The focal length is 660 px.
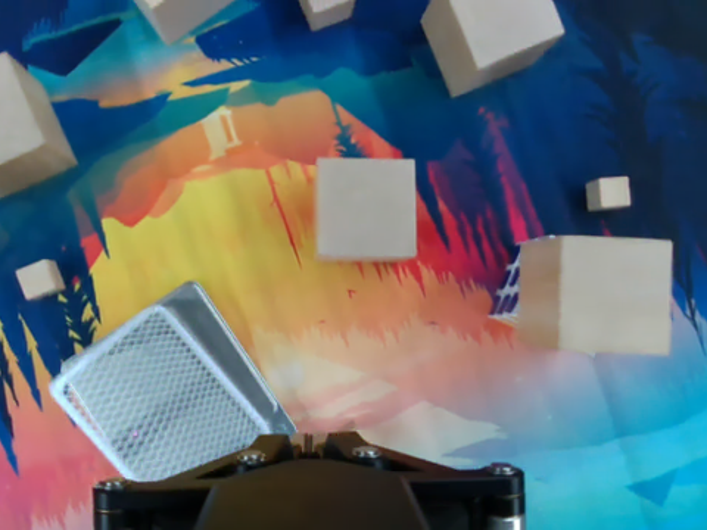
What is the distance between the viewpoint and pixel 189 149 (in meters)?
0.45

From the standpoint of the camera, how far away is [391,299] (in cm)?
45.6

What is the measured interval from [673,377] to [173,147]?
37.9cm

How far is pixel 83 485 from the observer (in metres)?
0.43

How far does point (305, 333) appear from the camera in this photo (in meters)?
0.45

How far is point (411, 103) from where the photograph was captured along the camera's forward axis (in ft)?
1.52

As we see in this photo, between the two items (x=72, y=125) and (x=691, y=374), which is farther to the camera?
(x=691, y=374)

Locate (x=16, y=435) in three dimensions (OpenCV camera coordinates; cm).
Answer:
(-22.1, 11.2, 42.6)

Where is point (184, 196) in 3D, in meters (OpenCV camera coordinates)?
(-0.114, -0.046, 0.445)

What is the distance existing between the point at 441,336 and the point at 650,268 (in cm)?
14.7

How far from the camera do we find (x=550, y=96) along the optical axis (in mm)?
474

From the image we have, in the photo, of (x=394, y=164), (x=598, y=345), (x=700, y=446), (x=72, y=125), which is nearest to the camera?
(x=598, y=345)

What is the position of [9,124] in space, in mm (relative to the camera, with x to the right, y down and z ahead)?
(-198, -81, 376)

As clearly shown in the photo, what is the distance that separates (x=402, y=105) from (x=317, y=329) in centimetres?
16.5

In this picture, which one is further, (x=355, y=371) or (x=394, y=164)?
(x=355, y=371)

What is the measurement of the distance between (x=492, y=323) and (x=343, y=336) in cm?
10.3

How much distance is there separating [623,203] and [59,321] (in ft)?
1.26

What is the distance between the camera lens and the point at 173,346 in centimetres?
40.6

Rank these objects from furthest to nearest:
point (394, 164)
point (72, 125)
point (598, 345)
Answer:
point (72, 125) → point (394, 164) → point (598, 345)

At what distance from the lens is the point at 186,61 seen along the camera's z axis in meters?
0.45

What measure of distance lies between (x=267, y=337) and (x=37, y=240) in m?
0.17

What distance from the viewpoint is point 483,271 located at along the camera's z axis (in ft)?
1.52
